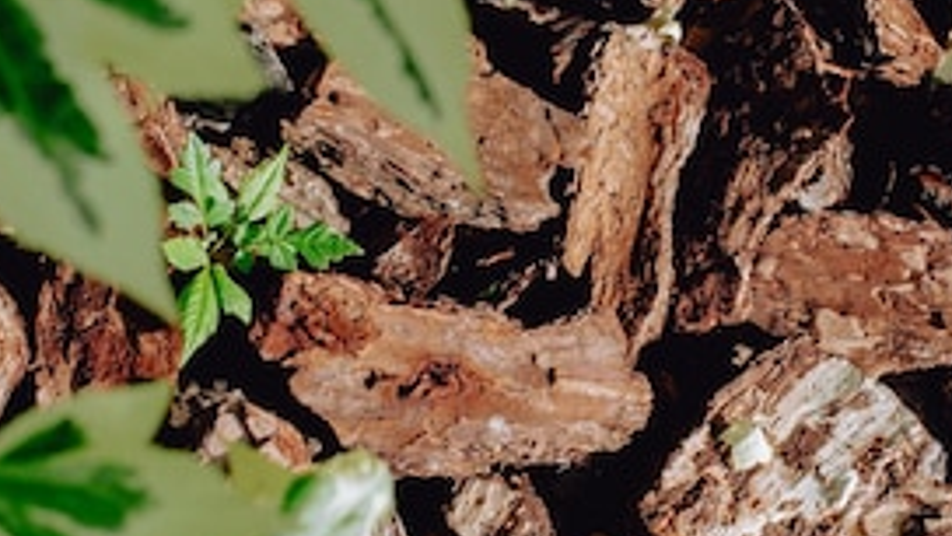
Question: Could you estimate how far the small green seedling at (236, 239) is from the camera (cm)? Reply in plain English.
Answer: The small green seedling at (236, 239) sits about 34.1 centimeters away.

Question: depth from camera for the wood chip at (453, 380)
Answer in cm. Reply in plain English.
Answer: 34.6 centimeters, roughly.

Question: When you look at this photo, can you tell me which of the two, point (85, 460) or point (250, 313), is positioned farther away from the camera that took it? Reply in plain English.
Answer: Point (250, 313), I'd say.

Question: Camera-to-point (470, 348) range (cm)? Reply in plain English.
Answer: It's 34.8 centimeters away.

Question: the depth at point (789, 345) (cm)? Reply in plain English.
Answer: Close to 37.5 centimeters.

